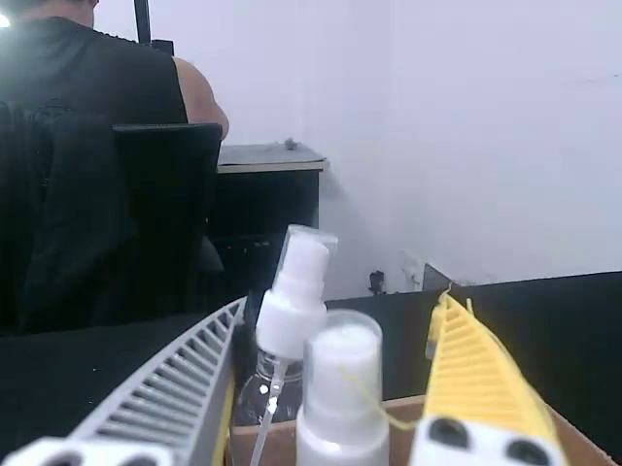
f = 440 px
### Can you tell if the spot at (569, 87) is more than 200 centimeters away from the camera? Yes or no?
No

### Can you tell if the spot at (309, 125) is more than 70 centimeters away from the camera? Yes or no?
Yes

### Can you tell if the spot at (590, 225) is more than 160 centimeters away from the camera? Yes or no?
No

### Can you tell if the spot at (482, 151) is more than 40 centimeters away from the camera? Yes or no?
Yes

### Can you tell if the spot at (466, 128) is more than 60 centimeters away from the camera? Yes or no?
Yes

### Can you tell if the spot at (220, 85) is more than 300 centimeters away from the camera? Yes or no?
No

